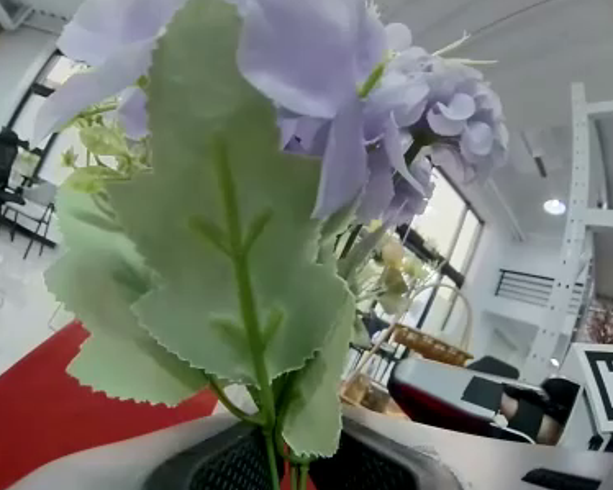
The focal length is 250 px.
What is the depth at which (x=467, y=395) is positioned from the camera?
11.9 cm

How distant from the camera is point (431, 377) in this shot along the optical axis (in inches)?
5.51

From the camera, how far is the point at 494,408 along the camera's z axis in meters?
0.108

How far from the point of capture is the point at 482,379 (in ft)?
0.405
